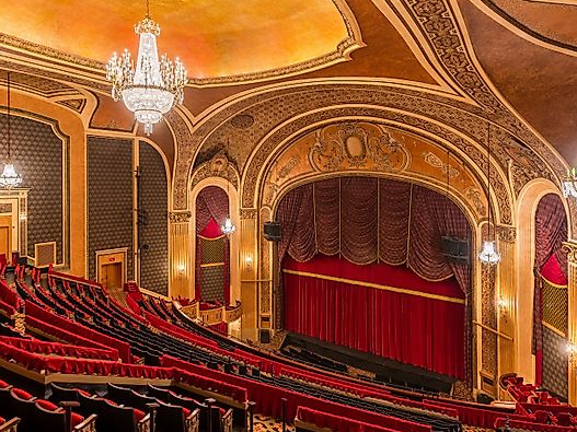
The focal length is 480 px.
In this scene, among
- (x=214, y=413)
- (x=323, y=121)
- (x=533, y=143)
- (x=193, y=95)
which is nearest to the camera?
(x=214, y=413)

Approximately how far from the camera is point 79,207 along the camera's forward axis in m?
12.7

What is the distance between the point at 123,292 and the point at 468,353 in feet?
30.4

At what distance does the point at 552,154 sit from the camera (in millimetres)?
8427

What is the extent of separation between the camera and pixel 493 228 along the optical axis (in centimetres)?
1194

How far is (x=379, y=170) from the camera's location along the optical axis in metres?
13.6

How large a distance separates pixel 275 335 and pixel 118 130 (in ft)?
26.7

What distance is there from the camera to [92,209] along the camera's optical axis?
12980 millimetres

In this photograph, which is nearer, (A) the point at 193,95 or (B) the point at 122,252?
(A) the point at 193,95

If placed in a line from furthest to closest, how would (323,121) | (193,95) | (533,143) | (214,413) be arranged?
(323,121) > (193,95) > (533,143) > (214,413)

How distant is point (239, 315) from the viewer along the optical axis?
1543 cm

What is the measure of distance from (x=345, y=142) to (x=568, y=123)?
6.73 metres

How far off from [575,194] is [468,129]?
22.8 feet

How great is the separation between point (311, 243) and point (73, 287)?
7.34 metres

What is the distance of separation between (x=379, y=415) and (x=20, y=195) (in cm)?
1042

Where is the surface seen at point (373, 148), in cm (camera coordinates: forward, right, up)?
(1333, 229, 186)

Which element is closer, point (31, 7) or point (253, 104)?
point (31, 7)

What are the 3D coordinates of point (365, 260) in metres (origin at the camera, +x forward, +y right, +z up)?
(14.70, 2.25, -1.32)

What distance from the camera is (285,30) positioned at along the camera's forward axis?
29.5 ft

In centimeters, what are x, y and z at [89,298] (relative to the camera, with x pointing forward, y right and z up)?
(1026, -432, -177)

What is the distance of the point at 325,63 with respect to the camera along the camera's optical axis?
8.26 metres

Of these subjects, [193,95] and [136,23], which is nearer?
[136,23]

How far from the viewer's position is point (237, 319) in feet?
50.3
